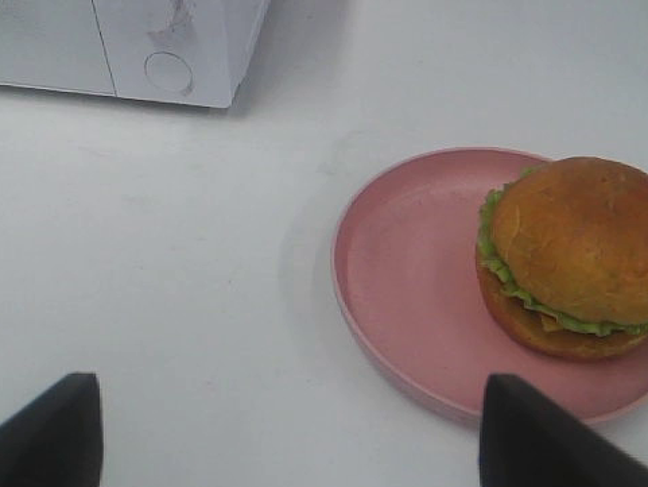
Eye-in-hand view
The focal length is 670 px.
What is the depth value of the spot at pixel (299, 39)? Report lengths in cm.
approx. 61.2 cm
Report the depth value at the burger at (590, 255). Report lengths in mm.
approx. 342 mm
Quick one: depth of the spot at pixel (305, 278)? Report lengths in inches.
approx. 17.3 in
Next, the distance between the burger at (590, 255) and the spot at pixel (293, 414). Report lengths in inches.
approx. 7.0 in
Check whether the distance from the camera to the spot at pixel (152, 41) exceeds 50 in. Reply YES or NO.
NO
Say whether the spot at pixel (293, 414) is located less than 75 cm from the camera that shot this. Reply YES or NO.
YES
